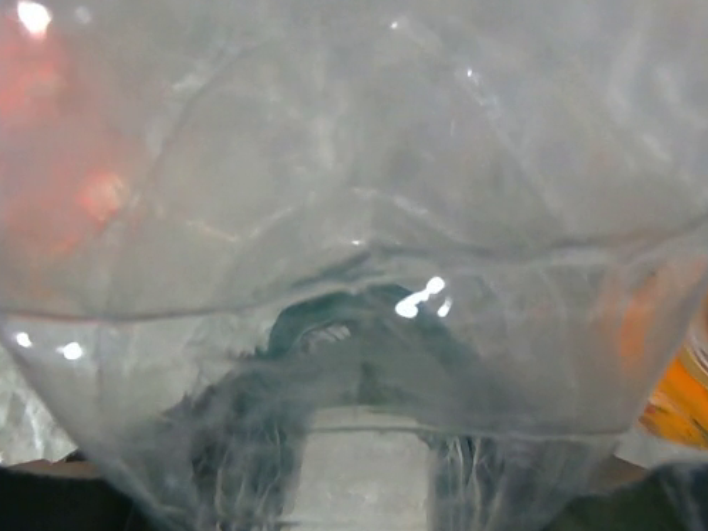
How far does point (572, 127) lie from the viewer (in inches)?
11.26

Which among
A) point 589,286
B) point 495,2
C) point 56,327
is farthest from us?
point 56,327

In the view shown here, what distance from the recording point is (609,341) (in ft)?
0.801

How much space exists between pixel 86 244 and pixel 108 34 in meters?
0.156

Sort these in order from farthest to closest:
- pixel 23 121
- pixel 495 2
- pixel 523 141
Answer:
pixel 23 121
pixel 495 2
pixel 523 141

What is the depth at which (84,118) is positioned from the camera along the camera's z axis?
387mm

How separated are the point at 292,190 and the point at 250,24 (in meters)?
0.131

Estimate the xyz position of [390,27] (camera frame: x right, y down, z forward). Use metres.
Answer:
(0.022, -0.144, 0.341)

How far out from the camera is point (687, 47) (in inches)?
10.88

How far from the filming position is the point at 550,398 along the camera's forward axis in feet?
0.805

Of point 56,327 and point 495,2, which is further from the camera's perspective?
point 56,327

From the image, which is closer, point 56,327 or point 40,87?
point 56,327

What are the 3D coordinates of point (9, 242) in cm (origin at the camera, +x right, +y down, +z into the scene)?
(-22.4, -1.5, 37.6)

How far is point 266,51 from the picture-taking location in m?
0.369

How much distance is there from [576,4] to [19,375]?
0.397m

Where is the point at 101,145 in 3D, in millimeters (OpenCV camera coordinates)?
(-164, -78, 377)

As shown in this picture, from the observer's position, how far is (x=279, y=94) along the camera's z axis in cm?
35.5

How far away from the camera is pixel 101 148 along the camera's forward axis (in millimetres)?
376

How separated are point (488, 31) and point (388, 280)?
0.155m

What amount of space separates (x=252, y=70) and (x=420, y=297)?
19.4cm

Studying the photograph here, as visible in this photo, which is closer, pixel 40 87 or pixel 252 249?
pixel 252 249

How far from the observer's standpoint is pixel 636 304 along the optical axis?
0.810 feet

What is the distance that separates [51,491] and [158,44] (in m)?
0.414
